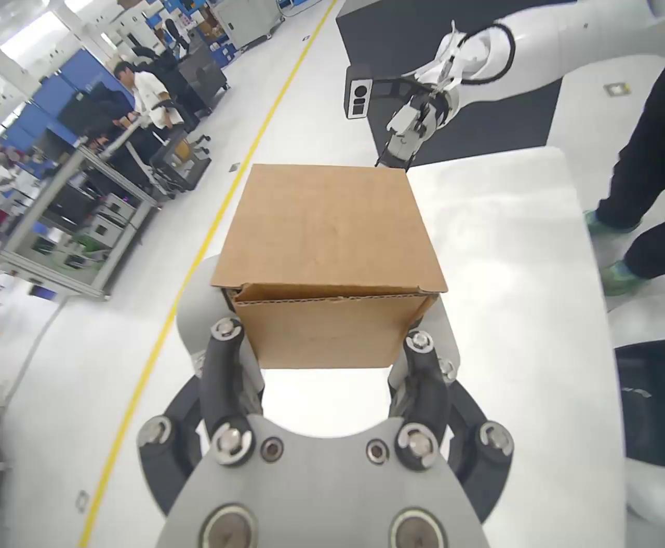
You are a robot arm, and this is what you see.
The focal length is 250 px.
Prompt: How wide is the brown carton at <329, 265> where the fingers would close on it?
Response: 8.3 centimetres

Prompt: What's the distance from my viewpoint to the brown carton at <329, 265>?
Response: 9.1 centimetres

